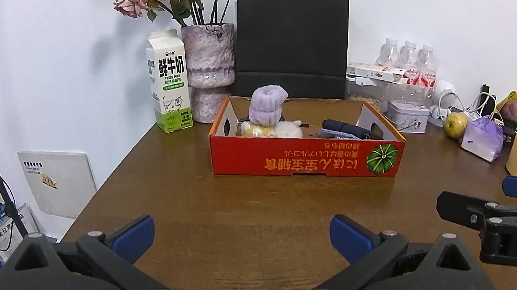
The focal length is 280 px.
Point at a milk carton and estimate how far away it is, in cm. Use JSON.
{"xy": [166, 60], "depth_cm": 55.6}
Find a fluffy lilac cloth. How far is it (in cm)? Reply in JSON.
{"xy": [265, 112], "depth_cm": 44.2}
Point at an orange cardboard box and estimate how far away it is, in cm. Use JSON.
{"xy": [234, 154], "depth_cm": 43.0}
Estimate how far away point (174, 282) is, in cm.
26.3
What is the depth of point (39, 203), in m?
1.013
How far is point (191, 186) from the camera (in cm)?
42.9
